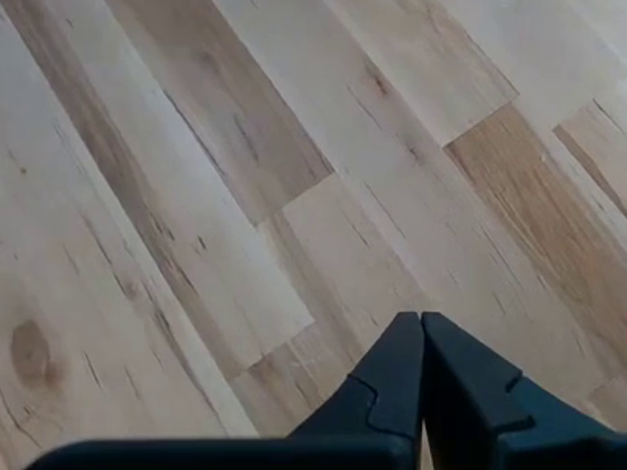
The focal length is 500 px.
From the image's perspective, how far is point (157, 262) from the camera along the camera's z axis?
9.11 inches

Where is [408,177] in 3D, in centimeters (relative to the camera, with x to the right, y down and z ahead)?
(4.3, -2.5, 22.0)

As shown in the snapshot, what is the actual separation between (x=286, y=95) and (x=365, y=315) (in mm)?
109

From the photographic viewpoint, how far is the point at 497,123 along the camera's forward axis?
21.8 cm

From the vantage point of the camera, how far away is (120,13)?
267 millimetres

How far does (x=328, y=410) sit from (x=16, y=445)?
213mm

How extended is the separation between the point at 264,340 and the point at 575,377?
0.418 ft

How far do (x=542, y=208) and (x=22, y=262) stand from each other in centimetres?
23.2

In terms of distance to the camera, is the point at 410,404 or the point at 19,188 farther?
the point at 19,188

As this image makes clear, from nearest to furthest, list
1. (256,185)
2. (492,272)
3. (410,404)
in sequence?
(410,404) < (492,272) < (256,185)

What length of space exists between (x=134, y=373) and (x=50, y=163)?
108 millimetres

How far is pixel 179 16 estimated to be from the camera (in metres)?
0.26

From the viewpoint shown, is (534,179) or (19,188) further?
(19,188)

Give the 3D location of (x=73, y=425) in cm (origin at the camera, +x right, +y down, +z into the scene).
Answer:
(-9.9, 8.0, 22.1)

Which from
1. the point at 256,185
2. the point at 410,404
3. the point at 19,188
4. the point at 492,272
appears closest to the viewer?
the point at 410,404

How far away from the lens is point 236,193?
0.763ft

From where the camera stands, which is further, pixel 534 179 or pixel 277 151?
pixel 277 151

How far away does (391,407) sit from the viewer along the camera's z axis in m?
0.06

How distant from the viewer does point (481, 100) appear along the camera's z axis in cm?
22.2

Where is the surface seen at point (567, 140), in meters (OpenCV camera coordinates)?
(0.112, -0.042, 0.210)

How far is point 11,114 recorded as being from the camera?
0.863 feet

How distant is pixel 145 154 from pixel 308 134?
0.251 feet

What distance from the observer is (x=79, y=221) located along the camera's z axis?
0.24m
